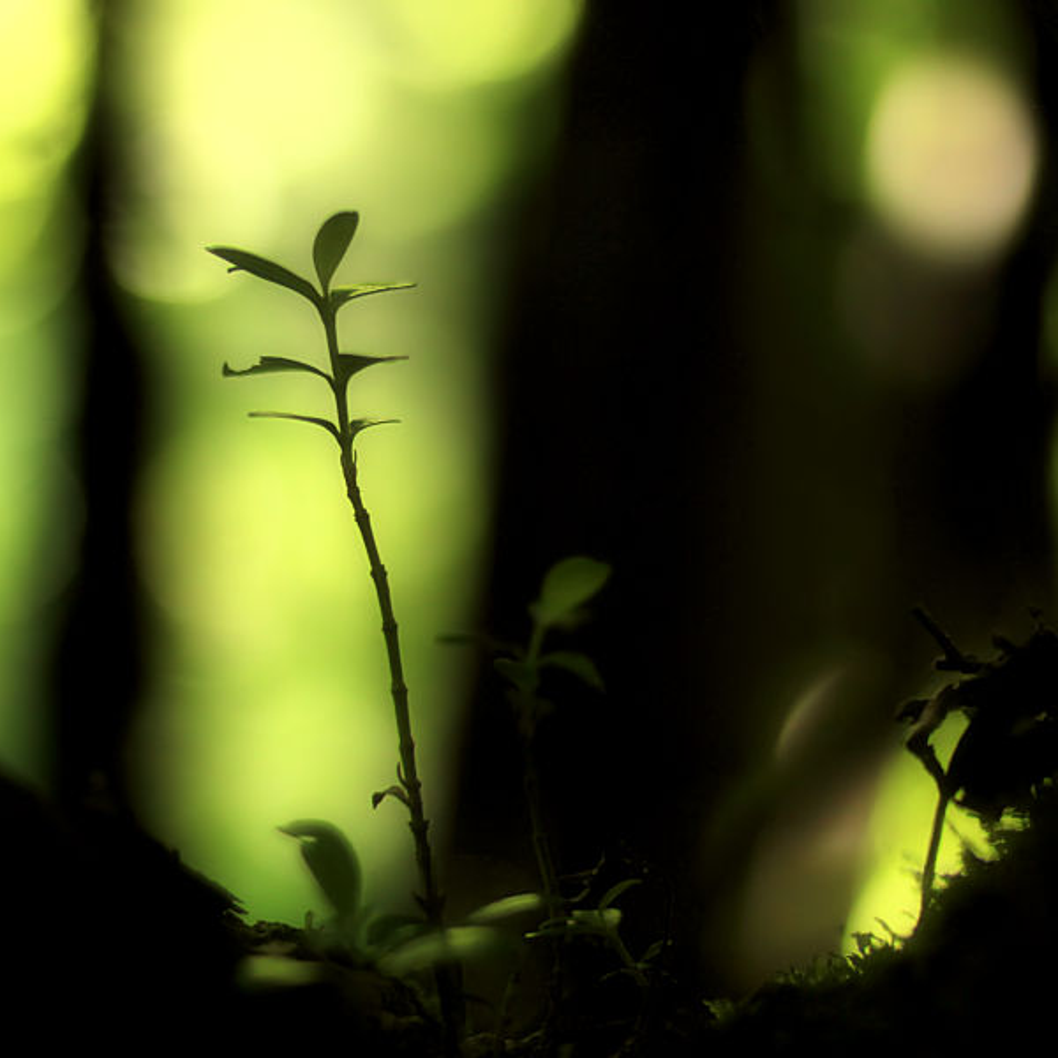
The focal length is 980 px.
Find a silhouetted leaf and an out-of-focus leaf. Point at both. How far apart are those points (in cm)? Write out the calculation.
Silhouetted leaf: pixel (267, 272), depth ≈ 12.6 cm
Out-of-focus leaf: pixel (443, 949), depth ≈ 10.2 cm
Difference across the image ≈ 8.0 cm
Depth difference = 12.6 − 10.2 = 2.4 cm
Straight-line distance = √(difference across the image² + depth difference²) = √(8.0² + 2.4²) = 8.4 cm
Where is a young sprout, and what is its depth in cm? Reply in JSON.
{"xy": [357, 501], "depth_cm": 12.4}
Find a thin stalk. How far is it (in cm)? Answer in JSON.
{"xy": [401, 688], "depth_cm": 12.5}
